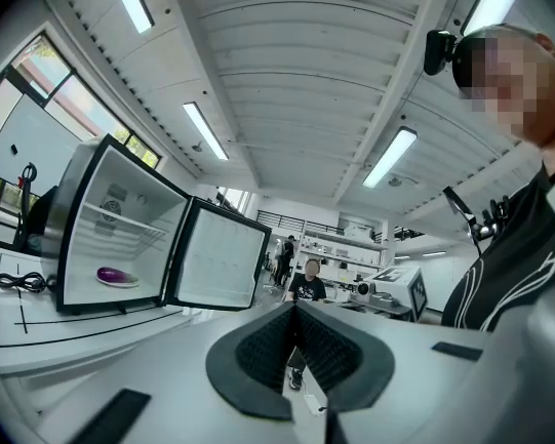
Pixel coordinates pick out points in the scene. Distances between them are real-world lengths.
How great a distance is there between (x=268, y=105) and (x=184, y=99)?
1.361 m

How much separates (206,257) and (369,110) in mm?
2100

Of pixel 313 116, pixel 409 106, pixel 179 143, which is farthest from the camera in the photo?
pixel 179 143

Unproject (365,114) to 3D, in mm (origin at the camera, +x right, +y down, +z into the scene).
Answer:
(1008, -1281, 1441)

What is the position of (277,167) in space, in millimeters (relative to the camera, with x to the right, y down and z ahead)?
(-9, -1141, 3158)

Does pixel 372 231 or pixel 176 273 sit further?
pixel 372 231

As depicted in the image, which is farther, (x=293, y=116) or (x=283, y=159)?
(x=283, y=159)

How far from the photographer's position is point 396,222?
3151 millimetres

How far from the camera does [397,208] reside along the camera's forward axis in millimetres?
3116

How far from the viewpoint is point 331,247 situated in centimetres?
308.2

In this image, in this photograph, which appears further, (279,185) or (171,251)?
(279,185)

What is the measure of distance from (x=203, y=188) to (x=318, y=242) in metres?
3.856

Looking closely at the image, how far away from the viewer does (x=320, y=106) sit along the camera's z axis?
1.573 m

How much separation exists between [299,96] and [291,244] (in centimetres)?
301.4

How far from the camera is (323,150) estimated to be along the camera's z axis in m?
2.302

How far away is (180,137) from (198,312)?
11.802 feet

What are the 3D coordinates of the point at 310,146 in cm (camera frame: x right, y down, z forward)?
(50.9, -122.2, 230.6)

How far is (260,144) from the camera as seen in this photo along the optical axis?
250.4cm

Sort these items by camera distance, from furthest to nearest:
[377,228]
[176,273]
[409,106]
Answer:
[377,228] > [409,106] > [176,273]

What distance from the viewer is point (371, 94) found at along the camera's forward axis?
1.188 meters

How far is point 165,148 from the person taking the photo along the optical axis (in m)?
2.972

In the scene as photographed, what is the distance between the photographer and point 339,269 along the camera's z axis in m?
2.780

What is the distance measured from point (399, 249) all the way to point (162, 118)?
22.729 feet
